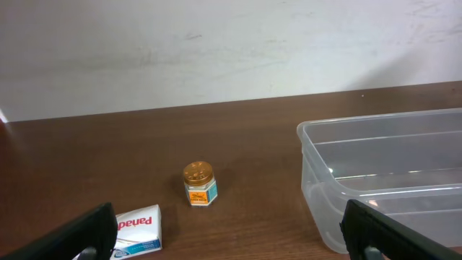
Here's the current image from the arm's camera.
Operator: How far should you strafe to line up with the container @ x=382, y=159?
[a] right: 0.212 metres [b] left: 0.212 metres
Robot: a
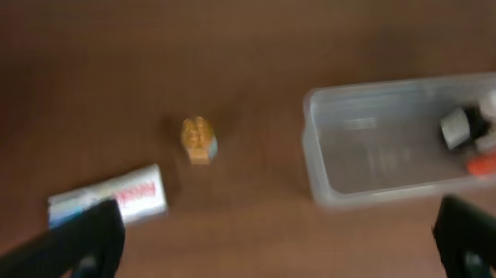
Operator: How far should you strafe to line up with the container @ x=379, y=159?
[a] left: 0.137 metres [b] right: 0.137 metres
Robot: b
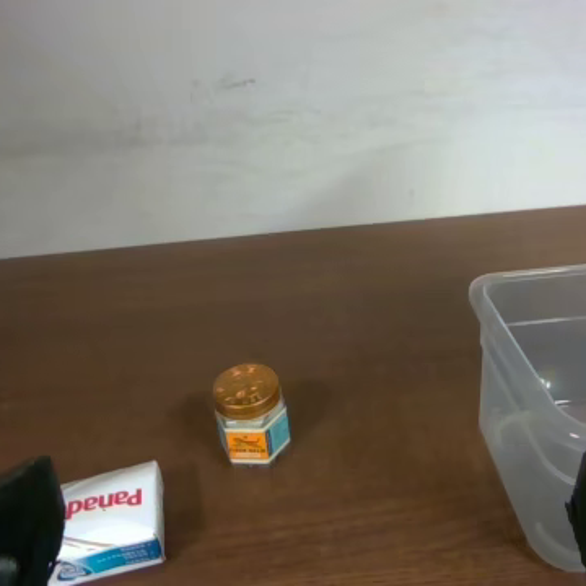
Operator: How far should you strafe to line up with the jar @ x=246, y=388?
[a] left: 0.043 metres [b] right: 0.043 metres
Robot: a
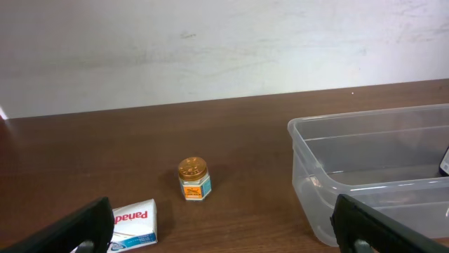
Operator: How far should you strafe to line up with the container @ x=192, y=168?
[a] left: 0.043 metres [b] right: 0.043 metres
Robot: a
